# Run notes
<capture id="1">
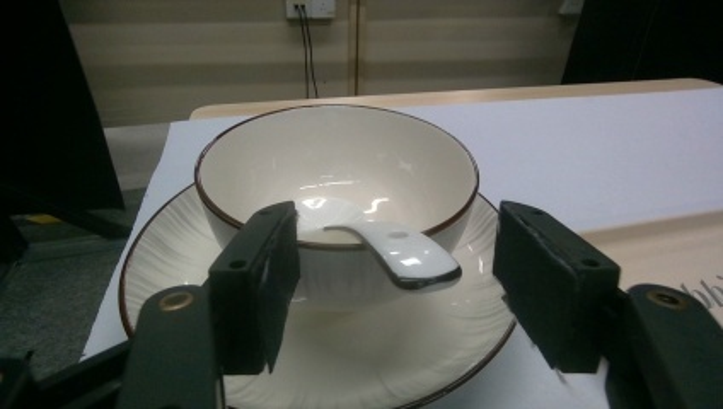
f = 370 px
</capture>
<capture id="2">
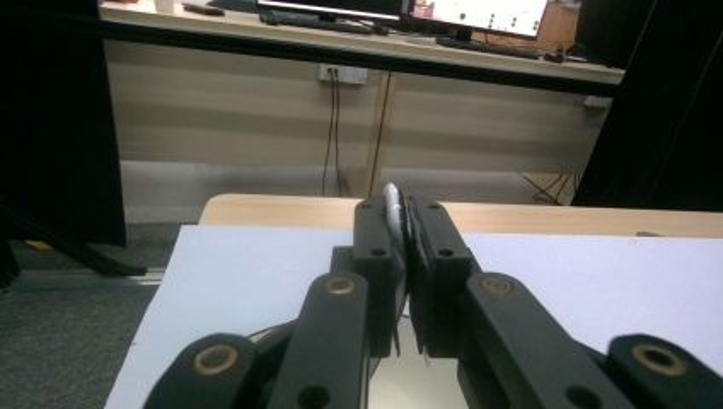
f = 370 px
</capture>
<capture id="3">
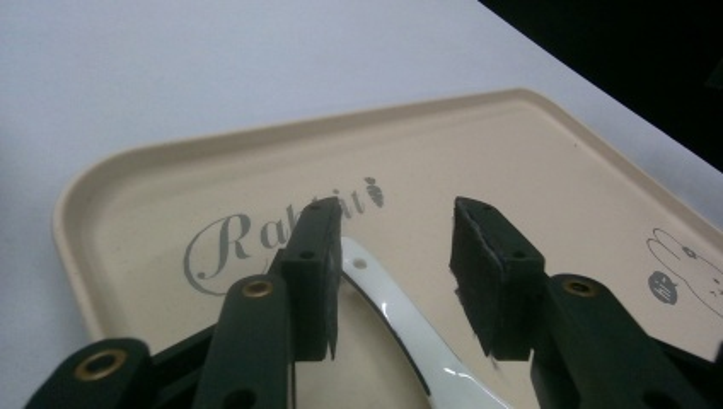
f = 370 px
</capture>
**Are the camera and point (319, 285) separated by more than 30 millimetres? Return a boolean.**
true

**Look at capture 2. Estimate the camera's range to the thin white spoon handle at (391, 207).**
roughly 107 millimetres

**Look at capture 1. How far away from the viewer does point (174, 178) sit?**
roughly 273 millimetres

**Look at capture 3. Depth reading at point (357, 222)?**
roughly 171 millimetres

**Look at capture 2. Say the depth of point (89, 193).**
roughly 1005 millimetres

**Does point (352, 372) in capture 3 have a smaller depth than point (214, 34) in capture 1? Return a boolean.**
true

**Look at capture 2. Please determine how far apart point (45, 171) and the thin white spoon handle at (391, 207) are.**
roughly 1210 millimetres

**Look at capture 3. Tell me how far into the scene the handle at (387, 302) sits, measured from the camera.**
roughly 143 millimetres

